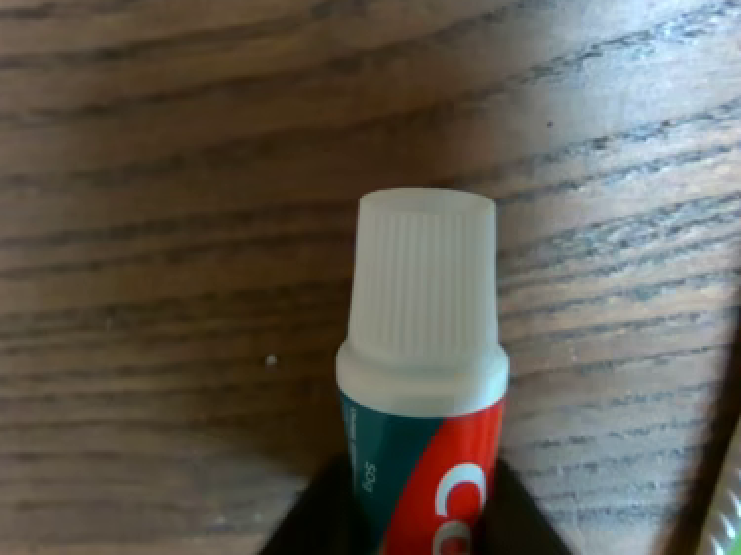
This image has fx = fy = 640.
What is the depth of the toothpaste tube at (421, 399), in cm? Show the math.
Actual span ≈ 1.8 cm
Endpoints: (342, 399), (500, 399)
Apparent span = 500 - 342 = 158 px
Depth = focal length · actual span / apparent span = 640 · 1.8 / 158 = 7.3 cm
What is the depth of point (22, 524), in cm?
10.7
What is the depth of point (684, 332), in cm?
9.2
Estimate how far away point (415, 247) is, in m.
0.075
